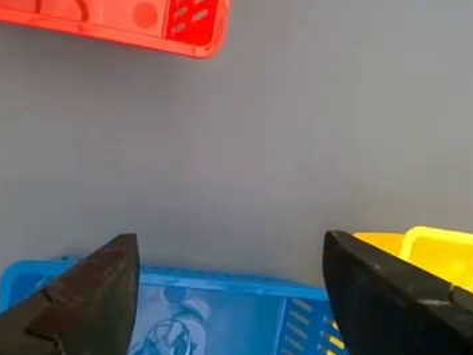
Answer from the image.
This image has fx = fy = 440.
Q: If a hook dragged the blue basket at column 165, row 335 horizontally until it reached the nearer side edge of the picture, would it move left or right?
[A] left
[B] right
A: A
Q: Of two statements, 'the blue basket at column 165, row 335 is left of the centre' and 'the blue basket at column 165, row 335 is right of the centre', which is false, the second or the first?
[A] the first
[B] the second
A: B
